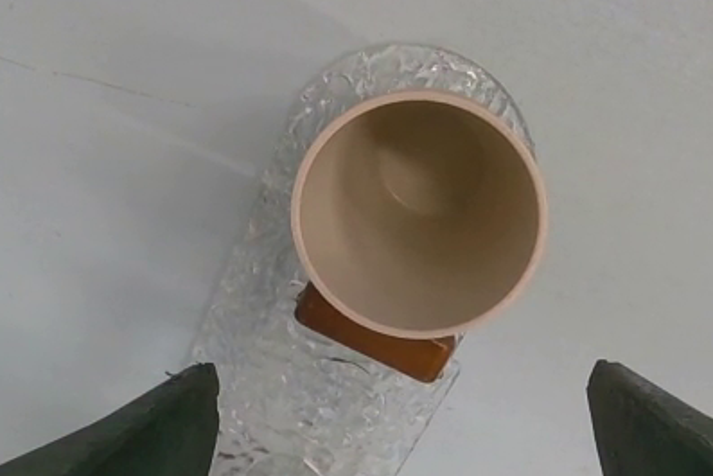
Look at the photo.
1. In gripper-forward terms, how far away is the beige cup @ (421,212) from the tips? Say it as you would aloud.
Six inches
